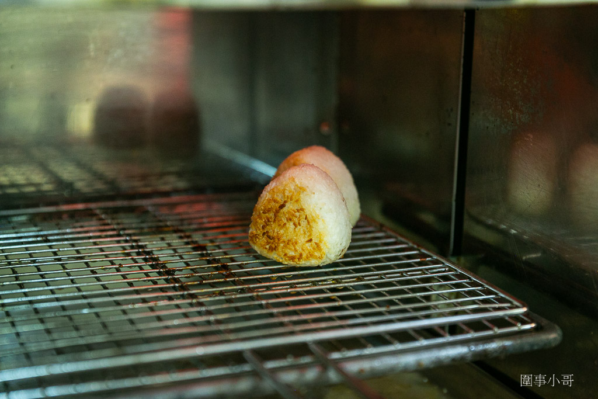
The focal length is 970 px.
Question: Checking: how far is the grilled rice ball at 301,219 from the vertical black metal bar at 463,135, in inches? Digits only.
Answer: 5.9

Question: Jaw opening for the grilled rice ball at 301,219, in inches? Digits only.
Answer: 2.9

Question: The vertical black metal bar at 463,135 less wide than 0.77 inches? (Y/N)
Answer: Y

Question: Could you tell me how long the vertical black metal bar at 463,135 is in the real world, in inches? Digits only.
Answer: 7.6

